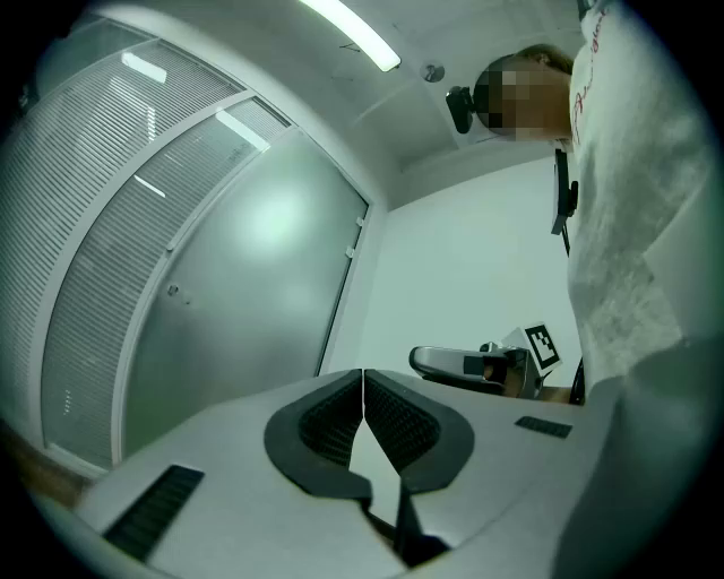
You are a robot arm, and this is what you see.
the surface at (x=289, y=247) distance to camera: 33 inches
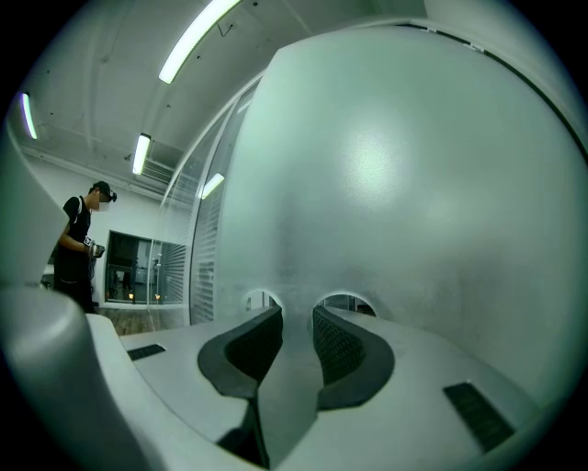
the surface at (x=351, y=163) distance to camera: 6 inches
